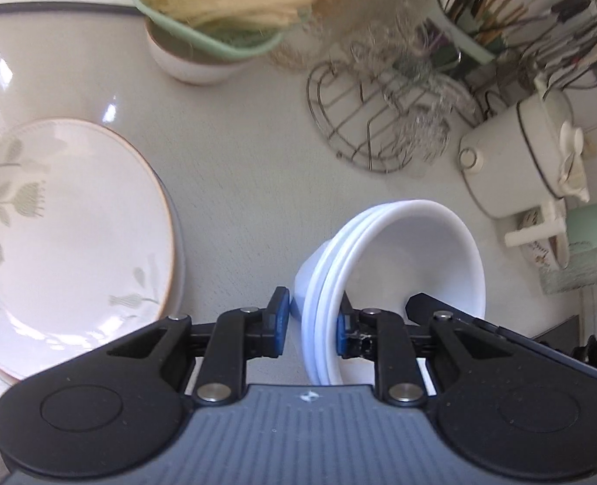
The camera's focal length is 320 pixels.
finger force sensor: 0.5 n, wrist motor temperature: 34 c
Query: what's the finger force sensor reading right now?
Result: the finger force sensor reads 0.5 n.
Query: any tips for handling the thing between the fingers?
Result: keep a steady, gentle grip on the rim so the stacked bowls don't slip or chip.
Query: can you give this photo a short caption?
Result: gripper holding dishes in a kitchen
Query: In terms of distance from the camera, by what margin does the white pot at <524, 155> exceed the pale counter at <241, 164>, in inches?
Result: About 2.7 inches
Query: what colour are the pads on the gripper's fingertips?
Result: bright blue
